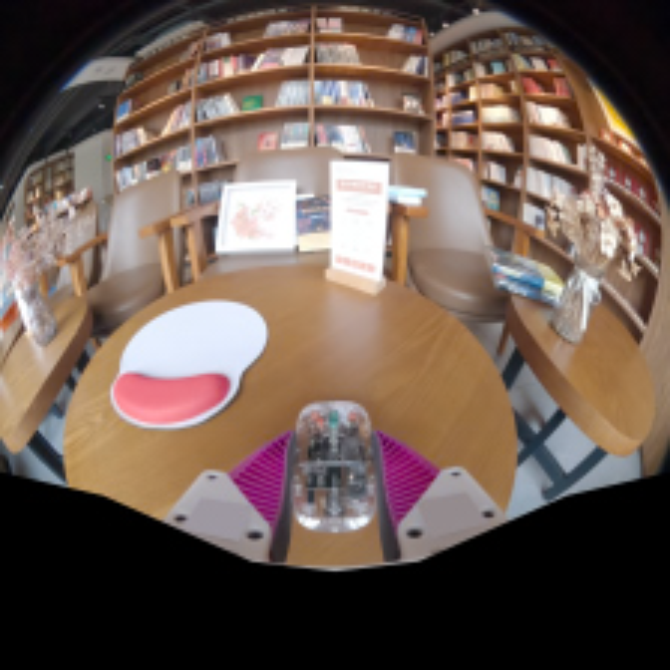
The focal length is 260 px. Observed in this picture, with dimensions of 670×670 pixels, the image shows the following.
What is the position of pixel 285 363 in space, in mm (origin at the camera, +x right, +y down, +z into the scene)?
(-59, 35, 307)

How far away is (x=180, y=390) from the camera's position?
241 mm

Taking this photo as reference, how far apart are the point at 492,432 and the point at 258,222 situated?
0.949m

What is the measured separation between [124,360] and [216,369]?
171mm

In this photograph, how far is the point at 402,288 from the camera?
0.466 metres

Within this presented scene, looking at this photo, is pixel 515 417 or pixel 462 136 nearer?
pixel 515 417

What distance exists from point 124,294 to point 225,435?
2.660ft

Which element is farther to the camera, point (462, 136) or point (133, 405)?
point (462, 136)

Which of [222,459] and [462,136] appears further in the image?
[462,136]

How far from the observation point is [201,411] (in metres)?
0.234

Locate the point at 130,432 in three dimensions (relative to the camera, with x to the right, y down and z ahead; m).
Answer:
(-0.228, 0.109, 0.205)

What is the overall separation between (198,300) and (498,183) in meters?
3.053

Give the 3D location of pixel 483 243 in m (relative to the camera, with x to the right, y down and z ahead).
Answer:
(0.676, -0.414, 1.010)

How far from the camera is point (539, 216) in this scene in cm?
156.4

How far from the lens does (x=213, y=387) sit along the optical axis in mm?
252

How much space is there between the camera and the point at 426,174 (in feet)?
3.016

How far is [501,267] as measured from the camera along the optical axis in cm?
48.2

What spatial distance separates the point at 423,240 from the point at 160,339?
100.2 centimetres

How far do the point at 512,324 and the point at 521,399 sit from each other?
0.686 metres

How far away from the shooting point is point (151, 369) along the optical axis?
0.282 metres

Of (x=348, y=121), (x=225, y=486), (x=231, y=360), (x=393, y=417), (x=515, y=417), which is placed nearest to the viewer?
(x=225, y=486)

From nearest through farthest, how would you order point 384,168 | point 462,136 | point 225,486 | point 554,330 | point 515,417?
point 225,486 < point 384,168 < point 554,330 < point 515,417 < point 462,136

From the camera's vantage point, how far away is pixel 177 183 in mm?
855
